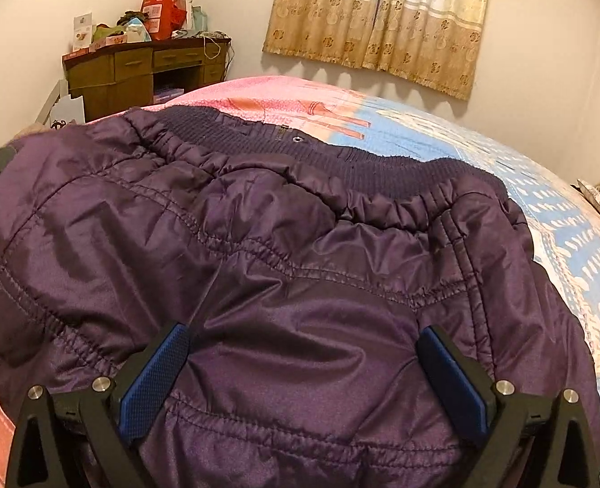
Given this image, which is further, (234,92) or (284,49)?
(284,49)

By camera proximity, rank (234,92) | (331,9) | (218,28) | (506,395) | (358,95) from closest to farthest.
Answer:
(506,395) → (234,92) → (358,95) → (331,9) → (218,28)

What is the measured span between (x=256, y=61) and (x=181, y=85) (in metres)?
0.545

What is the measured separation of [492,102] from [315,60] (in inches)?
45.66

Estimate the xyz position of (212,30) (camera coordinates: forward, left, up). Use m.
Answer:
(1.512, 0.648, 1.559)

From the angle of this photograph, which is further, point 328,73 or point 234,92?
point 328,73

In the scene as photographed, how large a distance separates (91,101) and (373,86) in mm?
1644

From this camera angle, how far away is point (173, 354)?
83mm

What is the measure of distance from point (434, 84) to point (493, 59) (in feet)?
1.505

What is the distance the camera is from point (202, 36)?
1293 mm

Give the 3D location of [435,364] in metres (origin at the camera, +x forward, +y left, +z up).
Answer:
(0.082, -0.047, -0.042)

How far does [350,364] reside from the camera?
8.6 cm

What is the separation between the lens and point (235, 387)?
7.9cm

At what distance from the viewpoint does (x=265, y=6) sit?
4.360ft

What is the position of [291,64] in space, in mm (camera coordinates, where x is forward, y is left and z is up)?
(1568, 56, 1187)

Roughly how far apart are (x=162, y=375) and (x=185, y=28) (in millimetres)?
2099

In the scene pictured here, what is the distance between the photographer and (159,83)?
136.1 cm

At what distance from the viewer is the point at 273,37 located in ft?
4.707

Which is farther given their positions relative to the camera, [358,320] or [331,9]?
[331,9]

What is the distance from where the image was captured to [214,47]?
4.663 ft

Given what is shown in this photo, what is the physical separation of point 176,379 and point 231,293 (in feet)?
0.128

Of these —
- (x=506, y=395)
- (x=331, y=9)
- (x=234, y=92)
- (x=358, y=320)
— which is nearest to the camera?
(x=506, y=395)

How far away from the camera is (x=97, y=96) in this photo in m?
0.966
